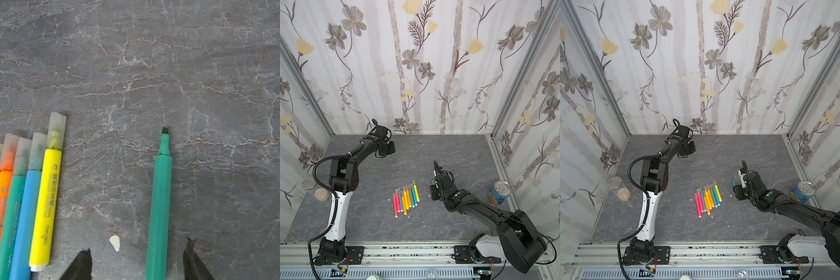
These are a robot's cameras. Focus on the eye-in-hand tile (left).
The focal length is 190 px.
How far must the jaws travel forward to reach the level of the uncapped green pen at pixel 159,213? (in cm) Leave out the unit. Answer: 5.4
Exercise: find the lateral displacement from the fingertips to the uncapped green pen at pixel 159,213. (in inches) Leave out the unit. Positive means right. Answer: +0.8
